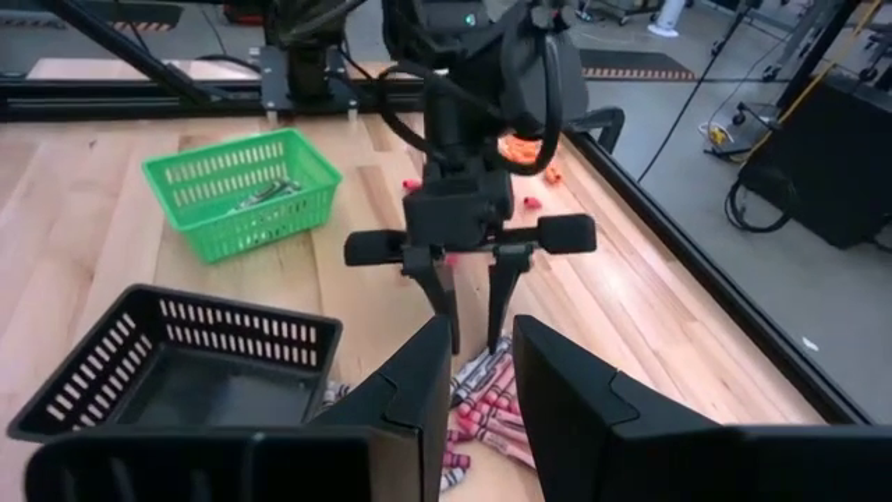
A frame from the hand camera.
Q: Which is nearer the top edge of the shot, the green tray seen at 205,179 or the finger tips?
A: The green tray seen at 205,179 is nearer the top of the shot than the finger tips.
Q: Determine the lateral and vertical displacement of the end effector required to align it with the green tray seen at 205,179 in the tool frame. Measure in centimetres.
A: The in-plane displacement from the gripper axis to the green tray seen at 205,179 amounts to 25.5 centimetres to the left and 3.3 centimetres down.
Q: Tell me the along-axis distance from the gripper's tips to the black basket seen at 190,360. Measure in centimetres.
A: About 19.2 centimetres.
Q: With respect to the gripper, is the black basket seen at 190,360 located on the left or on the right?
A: Going by the photo, left.
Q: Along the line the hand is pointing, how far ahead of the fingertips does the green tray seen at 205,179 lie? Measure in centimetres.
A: 35.9 centimetres ahead.
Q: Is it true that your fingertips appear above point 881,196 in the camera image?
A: No.
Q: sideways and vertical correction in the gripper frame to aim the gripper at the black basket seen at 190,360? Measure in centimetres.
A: Move 20.3 centimetres to the left and 13.7 centimetres down.
